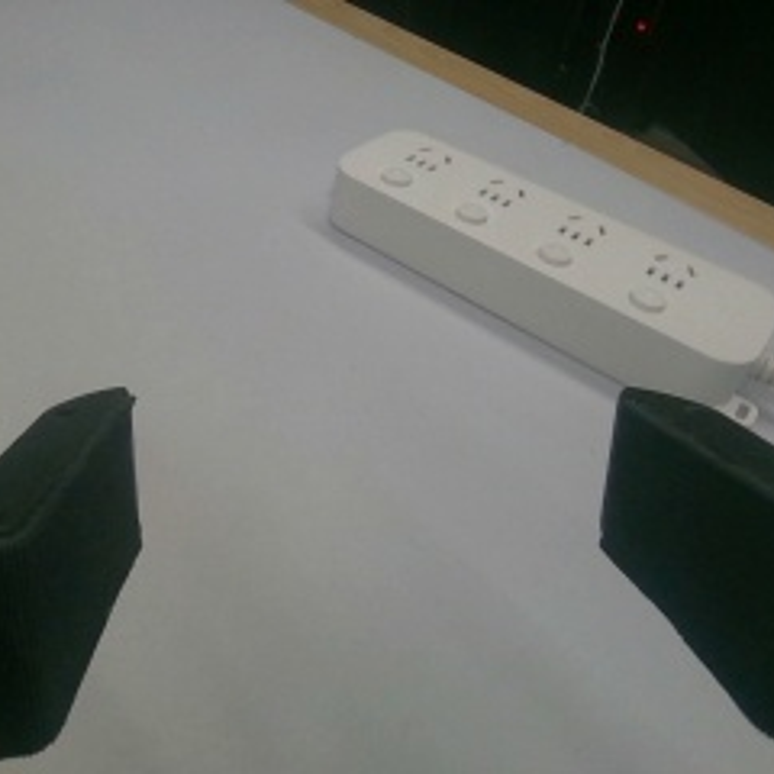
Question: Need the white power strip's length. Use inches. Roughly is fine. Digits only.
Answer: 7

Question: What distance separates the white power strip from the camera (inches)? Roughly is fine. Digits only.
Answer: 11

